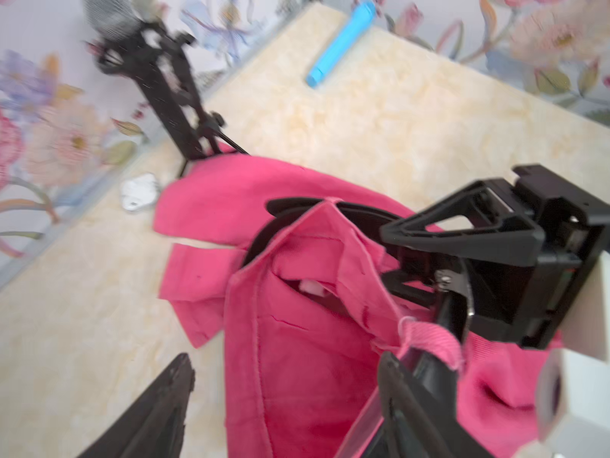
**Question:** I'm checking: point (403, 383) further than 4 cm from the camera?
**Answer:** yep

